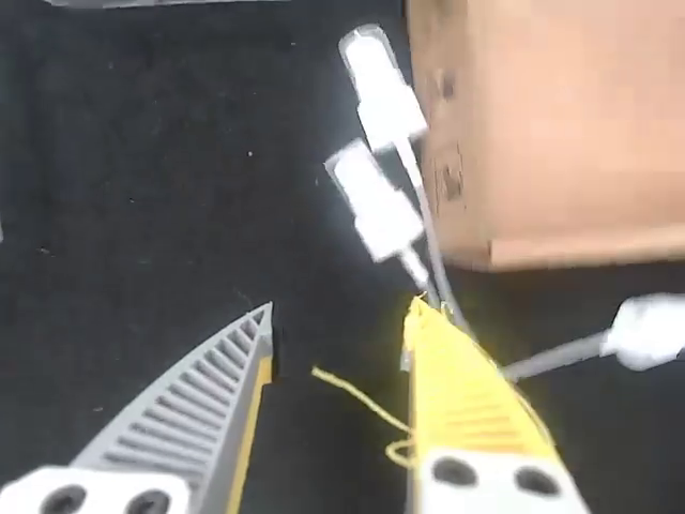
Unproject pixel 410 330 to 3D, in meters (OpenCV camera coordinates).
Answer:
(0.020, 0.020, 0.122)

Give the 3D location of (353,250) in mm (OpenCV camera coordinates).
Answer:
(10, 0, 200)

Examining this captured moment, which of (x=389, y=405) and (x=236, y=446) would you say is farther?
(x=389, y=405)

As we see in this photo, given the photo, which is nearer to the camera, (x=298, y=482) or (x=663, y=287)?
(x=298, y=482)

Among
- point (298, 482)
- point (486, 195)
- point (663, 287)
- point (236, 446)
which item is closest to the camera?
point (236, 446)

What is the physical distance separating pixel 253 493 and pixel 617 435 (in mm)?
170

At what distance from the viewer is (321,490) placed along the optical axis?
195 millimetres

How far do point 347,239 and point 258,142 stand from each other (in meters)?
0.052

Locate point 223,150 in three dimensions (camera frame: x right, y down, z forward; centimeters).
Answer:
(-4.2, -3.9, 19.0)

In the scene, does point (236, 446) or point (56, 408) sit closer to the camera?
point (236, 446)

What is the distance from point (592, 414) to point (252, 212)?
180 mm

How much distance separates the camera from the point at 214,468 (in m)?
0.079

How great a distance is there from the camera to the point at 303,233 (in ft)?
0.642

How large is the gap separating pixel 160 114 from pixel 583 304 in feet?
0.647

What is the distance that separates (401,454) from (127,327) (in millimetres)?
121

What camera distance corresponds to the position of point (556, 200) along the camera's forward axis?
8.47 inches

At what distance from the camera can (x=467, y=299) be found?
0.209 meters

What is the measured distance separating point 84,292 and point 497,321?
0.166 meters

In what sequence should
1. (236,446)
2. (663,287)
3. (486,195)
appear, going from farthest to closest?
(663,287), (486,195), (236,446)

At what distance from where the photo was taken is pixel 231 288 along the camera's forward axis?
0.190m

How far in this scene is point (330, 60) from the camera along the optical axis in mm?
199

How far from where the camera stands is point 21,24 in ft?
0.580

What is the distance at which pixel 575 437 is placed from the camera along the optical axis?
0.223m
